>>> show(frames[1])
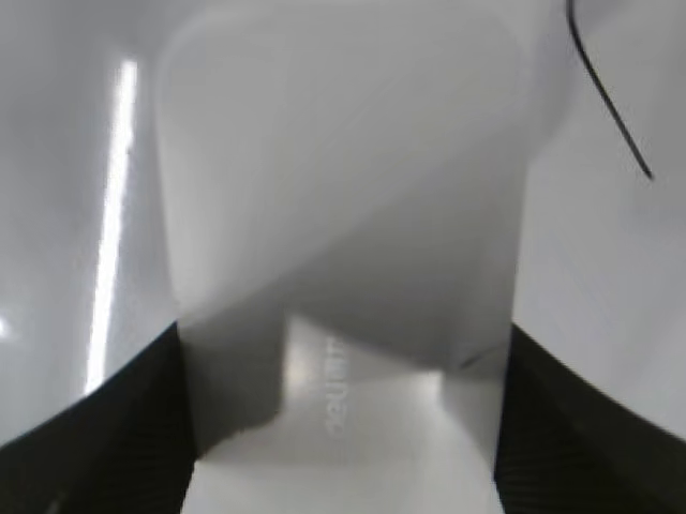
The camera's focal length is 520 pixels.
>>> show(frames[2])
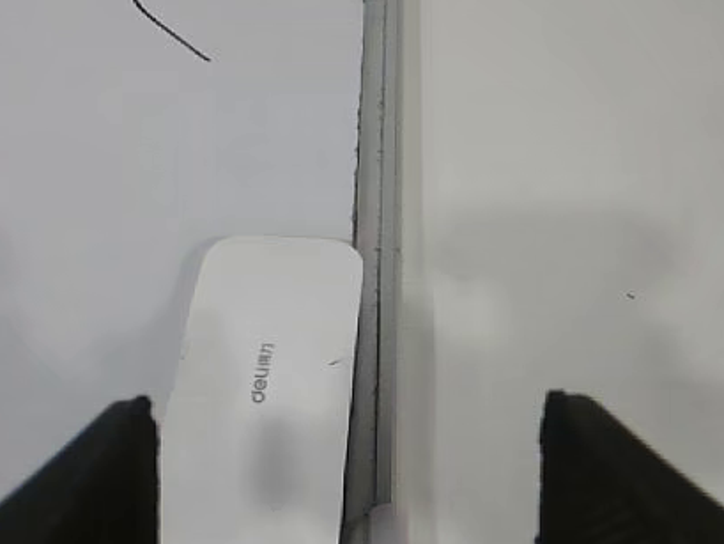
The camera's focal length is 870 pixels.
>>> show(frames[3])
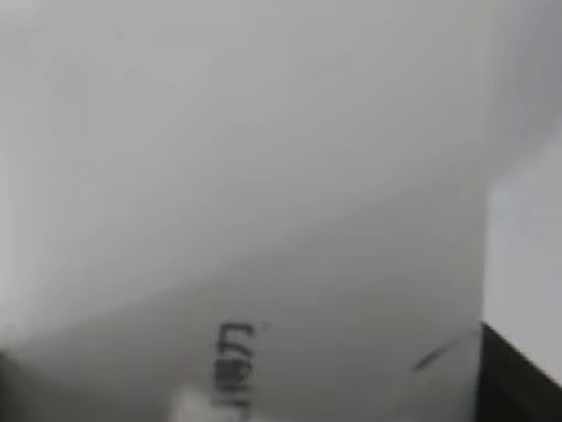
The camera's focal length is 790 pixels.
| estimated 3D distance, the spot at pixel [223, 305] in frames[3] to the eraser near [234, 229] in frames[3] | 1cm |
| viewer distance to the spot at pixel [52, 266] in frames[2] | 36cm |
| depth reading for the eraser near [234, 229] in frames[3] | 10cm |
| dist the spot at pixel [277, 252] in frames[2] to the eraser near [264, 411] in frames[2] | 7cm |
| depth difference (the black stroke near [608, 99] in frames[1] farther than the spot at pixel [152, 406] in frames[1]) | 12cm |
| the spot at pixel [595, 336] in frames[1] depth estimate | 23cm |
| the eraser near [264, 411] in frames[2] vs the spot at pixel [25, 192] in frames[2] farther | the spot at pixel [25, 192] in frames[2] |
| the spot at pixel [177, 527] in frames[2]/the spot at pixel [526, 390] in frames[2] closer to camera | the spot at pixel [177, 527] in frames[2] |
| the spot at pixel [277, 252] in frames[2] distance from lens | 34cm |
